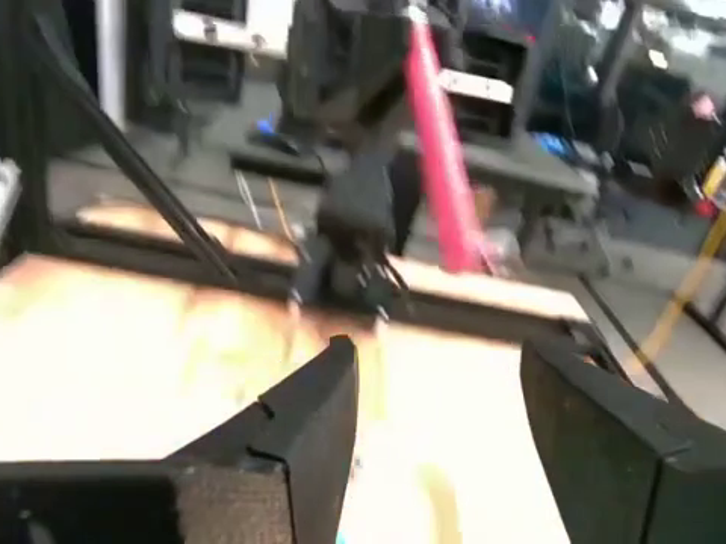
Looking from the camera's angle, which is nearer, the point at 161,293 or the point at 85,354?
the point at 85,354

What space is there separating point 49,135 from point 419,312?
46.0 cm

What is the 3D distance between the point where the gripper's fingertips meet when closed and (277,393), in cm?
4.4

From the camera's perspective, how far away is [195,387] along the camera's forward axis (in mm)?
464

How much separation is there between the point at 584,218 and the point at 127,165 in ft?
11.573

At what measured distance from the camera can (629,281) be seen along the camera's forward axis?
3295mm

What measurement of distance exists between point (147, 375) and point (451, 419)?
0.296 m

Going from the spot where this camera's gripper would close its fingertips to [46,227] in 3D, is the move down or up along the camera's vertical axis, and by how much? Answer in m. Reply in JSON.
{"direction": "up", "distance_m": 0.069}

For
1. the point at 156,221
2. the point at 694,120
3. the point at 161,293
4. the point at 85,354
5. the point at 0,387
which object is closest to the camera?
the point at 0,387

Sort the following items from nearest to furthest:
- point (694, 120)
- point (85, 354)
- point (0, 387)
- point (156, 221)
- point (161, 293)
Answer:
point (0, 387), point (85, 354), point (161, 293), point (156, 221), point (694, 120)

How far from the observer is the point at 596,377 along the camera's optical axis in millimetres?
80

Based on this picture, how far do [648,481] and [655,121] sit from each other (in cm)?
240.4

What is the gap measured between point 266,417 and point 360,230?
482 millimetres

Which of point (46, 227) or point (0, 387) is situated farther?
point (46, 227)

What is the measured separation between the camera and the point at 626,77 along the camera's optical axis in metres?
3.262

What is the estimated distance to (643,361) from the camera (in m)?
2.432

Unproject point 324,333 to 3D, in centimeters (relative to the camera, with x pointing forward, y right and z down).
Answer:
(58.0, -4.4, 7.2)

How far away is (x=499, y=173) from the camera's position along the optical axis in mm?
961

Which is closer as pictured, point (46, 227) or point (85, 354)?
point (85, 354)

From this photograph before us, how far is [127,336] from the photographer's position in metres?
0.504

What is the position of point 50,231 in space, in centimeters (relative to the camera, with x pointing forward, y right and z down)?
(58.6, -35.6, -4.6)

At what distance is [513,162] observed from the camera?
3.352ft

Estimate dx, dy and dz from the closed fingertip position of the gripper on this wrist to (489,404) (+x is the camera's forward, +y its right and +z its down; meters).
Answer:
(0.425, 0.121, 0.128)

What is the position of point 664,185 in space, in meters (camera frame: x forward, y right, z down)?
(2.114, 1.368, -0.394)

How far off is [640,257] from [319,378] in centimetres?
423.7

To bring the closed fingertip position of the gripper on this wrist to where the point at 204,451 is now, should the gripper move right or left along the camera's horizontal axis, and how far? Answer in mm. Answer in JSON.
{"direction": "left", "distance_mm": 38}

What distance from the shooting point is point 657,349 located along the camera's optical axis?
2554 millimetres
